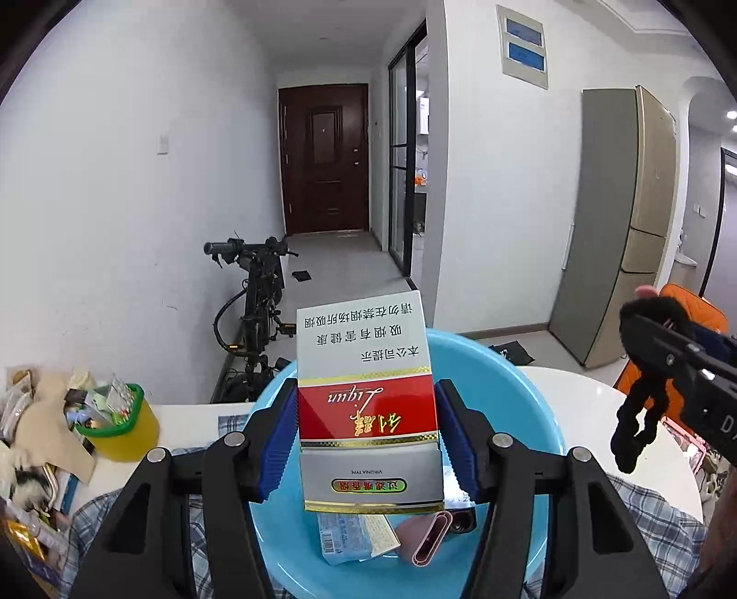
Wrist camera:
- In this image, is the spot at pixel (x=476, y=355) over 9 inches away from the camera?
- yes
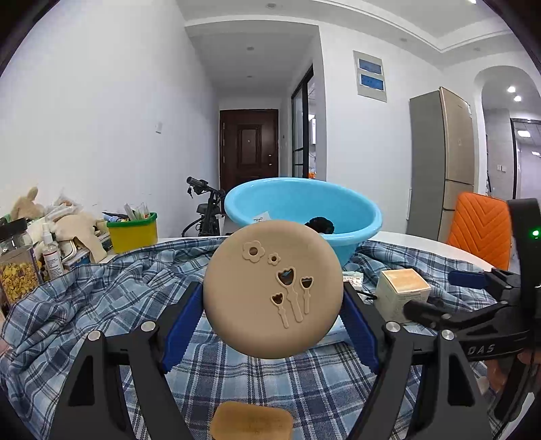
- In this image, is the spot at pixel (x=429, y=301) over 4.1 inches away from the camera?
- yes
